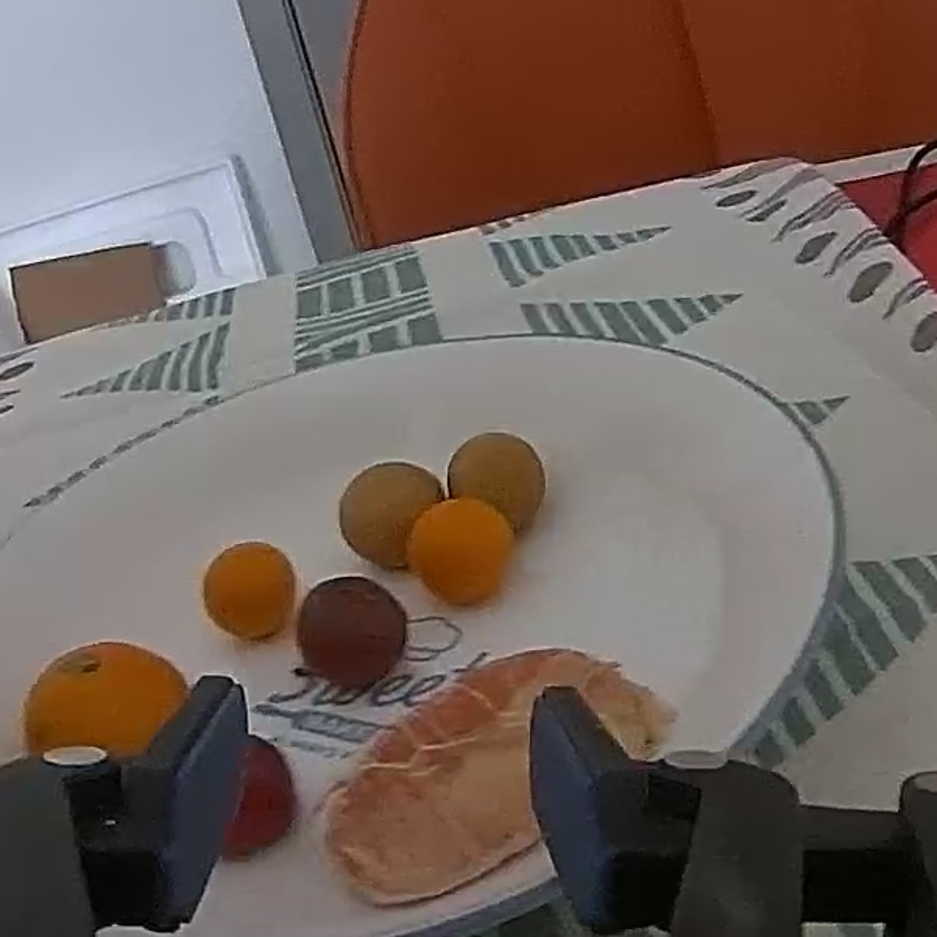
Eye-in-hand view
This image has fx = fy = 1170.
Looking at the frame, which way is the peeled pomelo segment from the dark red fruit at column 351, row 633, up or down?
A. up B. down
B

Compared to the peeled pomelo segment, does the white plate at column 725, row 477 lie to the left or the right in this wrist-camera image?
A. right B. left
A

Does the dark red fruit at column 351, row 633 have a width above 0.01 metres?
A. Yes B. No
A

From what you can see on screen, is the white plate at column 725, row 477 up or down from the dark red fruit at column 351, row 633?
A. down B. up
B

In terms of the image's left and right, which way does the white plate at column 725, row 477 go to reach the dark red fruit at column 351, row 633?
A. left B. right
A

